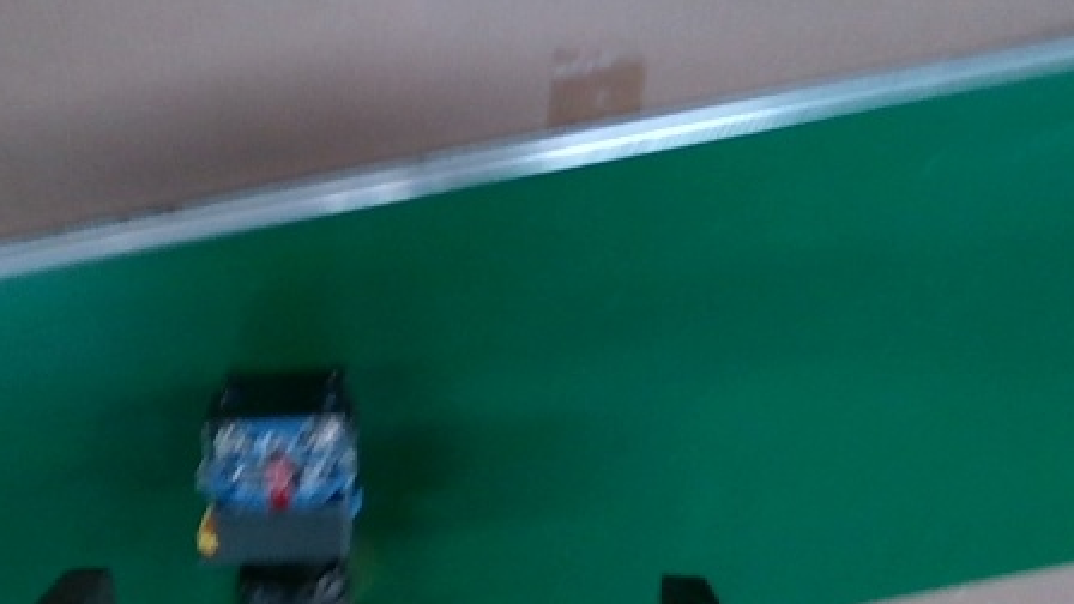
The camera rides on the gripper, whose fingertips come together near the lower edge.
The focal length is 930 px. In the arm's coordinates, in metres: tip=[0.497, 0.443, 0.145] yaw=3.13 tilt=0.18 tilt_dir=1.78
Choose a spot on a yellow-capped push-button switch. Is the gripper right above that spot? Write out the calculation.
Yellow-capped push-button switch: pixel (281, 523)
Going straight down, the gripper lands at: (399, 404)
Error right in the picture ~ -0.028 m
Error up in the picture ~ -0.018 m
Picture right, in the arm's axes = (cos(yaw), sin(yaw)) = (cos(3.13), sin(3.13)) = (-1.000, 0.012)
Picture up, in the arm's axes = (-sin(yaw), cos(yaw)) = (-0.012, -1.000)
Move = error right * picture right + error up * picture up = -0.028 * (-1.000, 0.012) + (-0.018) * (-0.012, -1.000) = (0.028, 0.018) m
Target = tip + move = (0.497, 0.443) + (0.028, 0.018) = (0.525, 0.461) m
Distance to move = sqrt(0.028**2 + 0.018**2) = 0.033 m
Lined up (within 0.02 m)? 0.033 >= 0.02, so no
